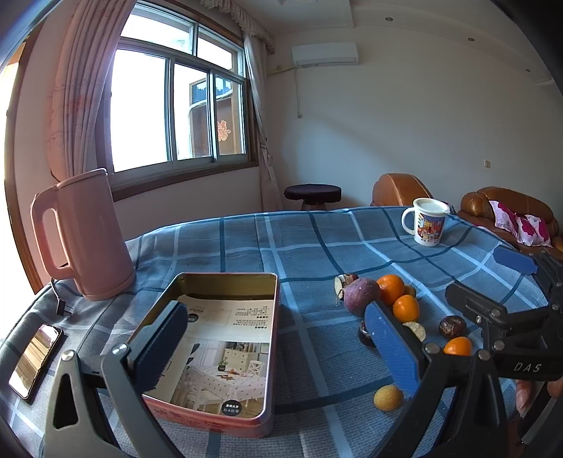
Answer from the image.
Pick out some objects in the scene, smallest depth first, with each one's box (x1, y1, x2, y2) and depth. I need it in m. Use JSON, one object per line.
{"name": "orange fruit", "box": [392, 295, 420, 323], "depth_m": 0.220}
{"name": "orange fruit", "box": [377, 274, 405, 306], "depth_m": 0.252}
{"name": "white printed mug", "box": [401, 198, 450, 247], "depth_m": 0.386}
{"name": "brown leather sofa", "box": [371, 173, 432, 206], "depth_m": 1.263}
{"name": "dark round stool", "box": [284, 184, 341, 210], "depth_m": 2.064}

